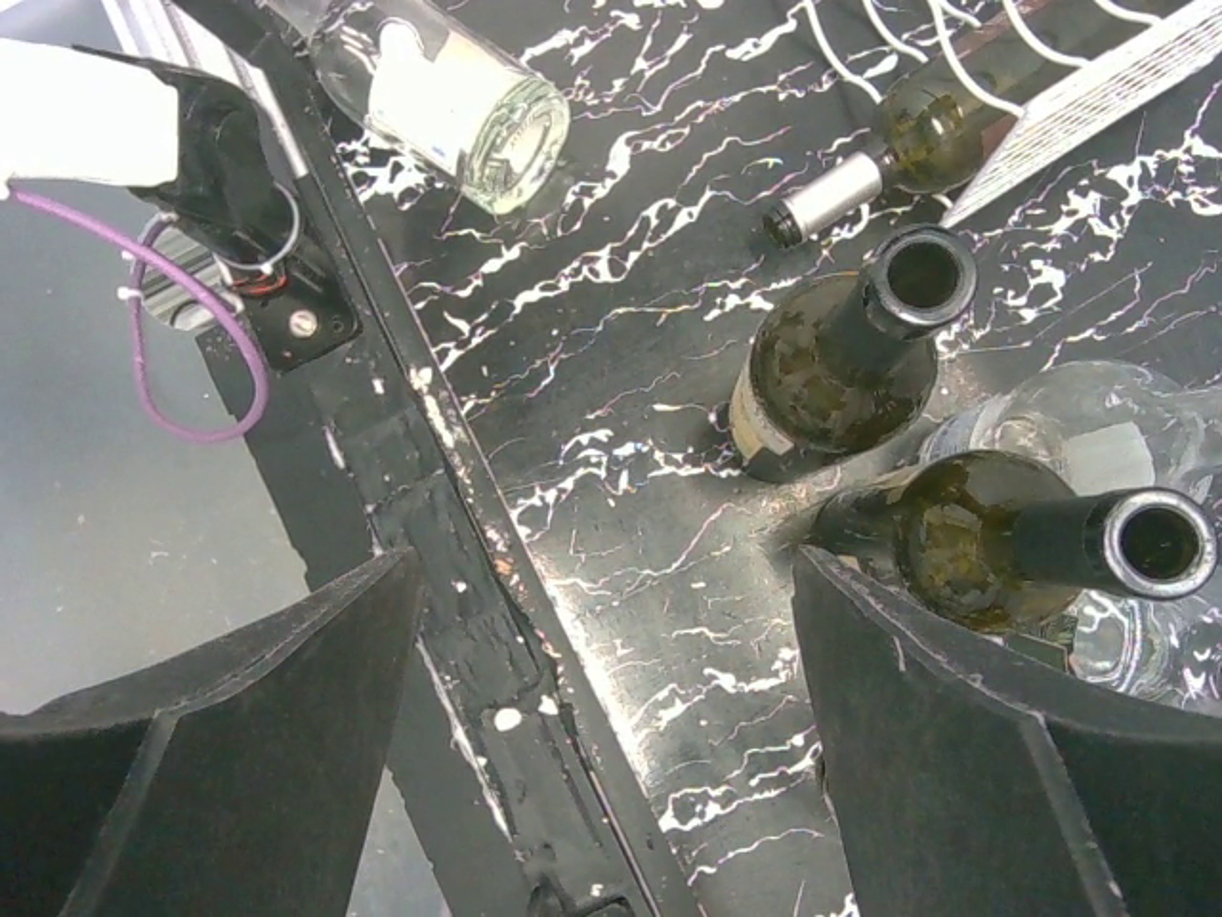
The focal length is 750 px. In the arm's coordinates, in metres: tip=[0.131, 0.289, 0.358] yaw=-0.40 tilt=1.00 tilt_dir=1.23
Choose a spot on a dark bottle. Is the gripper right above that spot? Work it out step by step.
Dark bottle: at (986, 535)
Going straight down, the gripper lands at: (658, 568)
Gap right in the picture ≈ 0.122 m
Gap up in the picture ≈ 0.011 m
Picture right, in the arm's axes = (cos(yaw), sin(yaw)) = (cos(-0.40), sin(-0.40)) = (0.921, -0.389)
Picture up, in the arm's axes = (-sin(yaw), cos(yaw)) = (0.389, 0.921)
Move = gap right × picture right + gap up × picture up = 0.122 × (0.921, -0.389) + 0.011 × (0.389, 0.921) = (0.117, -0.037) m
Target = tip + move = (0.131, 0.289) + (0.117, -0.037) = (0.248, 0.252) m
Length of the move = √(0.117² + (-0.037)²) = 0.123 m
Lined up (within 0.02 m)? 0.123 ≥ 0.02, so no
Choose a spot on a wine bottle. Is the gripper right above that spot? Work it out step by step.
Wine bottle: at (936, 132)
Going straight down, the gripper lands at: (658, 568)
Gap right in the picture ≈ 0.165 m
Gap up in the picture ≈ 0.251 m
Picture right, in the arm's axes = (cos(yaw), sin(yaw)) = (cos(-0.40), sin(-0.40)) = (0.921, -0.389)
Picture up, in the arm's axes = (-sin(yaw), cos(yaw)) = (0.389, 0.921)
Move = gap right × picture right + gap up × picture up = 0.165 × (0.921, -0.389) + 0.251 × (0.389, 0.921) = (0.250, 0.167) m
Target = tip + move = (0.131, 0.289) + (0.250, 0.167) = (0.381, 0.456) m
Length of the move = √(0.250² + 0.167²) = 0.301 m
Lined up (within 0.02 m)? 0.301 ≥ 0.02, so no
